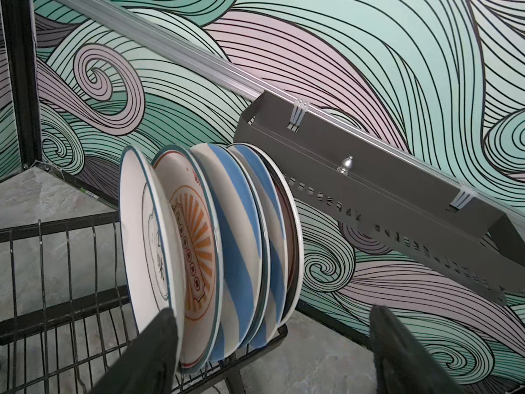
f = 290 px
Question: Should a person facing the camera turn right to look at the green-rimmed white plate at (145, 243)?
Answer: yes

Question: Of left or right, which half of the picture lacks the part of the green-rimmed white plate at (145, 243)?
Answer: right

